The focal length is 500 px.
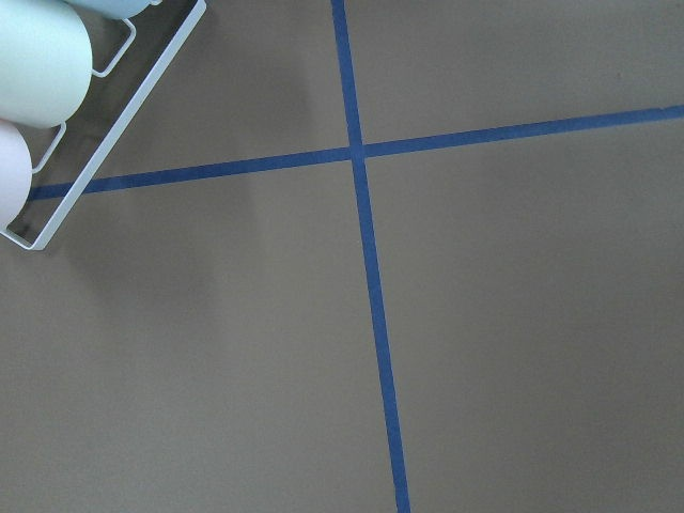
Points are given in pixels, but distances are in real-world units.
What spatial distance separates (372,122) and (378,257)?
0.329 feet

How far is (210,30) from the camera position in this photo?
37.0cm

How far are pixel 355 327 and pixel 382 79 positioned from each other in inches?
7.31

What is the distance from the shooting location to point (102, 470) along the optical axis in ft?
1.198

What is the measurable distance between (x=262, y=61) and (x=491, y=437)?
32.6 cm

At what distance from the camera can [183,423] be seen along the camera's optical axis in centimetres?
36.6

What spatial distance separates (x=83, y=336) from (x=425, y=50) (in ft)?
1.084

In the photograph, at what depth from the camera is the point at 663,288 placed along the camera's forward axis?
0.369 meters

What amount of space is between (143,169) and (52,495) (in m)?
0.250

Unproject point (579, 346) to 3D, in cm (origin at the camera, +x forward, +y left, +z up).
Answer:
(36.8, -17.6, -6.5)

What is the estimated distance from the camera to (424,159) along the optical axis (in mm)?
370

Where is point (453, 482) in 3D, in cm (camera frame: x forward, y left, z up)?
(36.6, -8.2, -16.5)

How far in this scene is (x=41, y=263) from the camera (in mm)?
367

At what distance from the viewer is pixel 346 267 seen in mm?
368

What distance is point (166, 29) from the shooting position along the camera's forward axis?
36.7cm

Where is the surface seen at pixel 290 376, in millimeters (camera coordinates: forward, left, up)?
(367, 39, -87)

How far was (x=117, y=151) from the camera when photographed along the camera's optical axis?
368 millimetres

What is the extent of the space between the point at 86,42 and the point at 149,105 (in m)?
0.093
